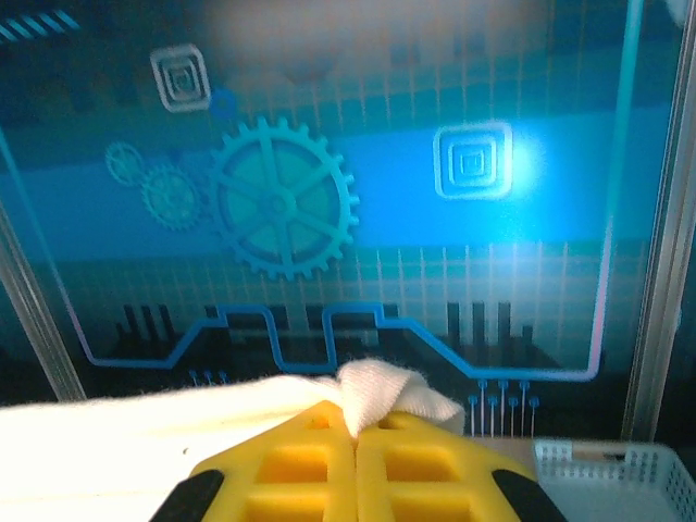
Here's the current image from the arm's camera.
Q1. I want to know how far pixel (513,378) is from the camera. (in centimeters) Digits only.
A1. 77.4

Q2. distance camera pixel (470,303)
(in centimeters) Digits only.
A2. 73.6

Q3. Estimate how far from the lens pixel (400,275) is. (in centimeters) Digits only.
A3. 74.4

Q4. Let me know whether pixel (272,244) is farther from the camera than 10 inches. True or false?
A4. True.

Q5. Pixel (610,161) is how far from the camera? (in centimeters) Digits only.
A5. 60.4

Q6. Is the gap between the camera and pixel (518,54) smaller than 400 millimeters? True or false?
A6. False.

